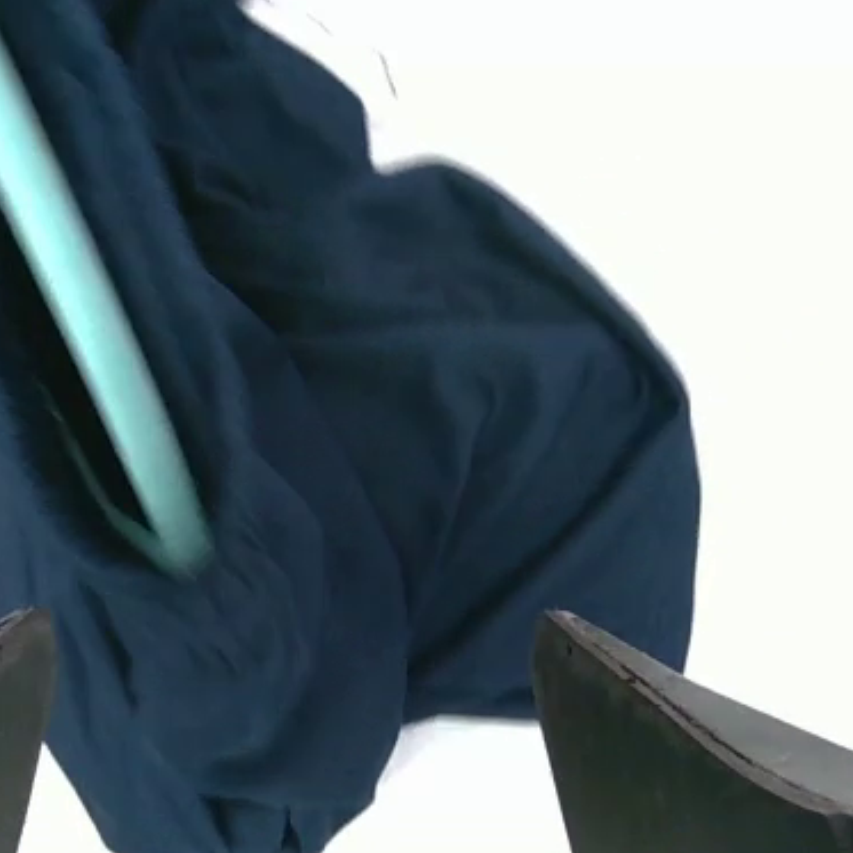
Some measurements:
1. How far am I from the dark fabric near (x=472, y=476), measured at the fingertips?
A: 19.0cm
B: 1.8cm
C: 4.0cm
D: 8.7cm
A
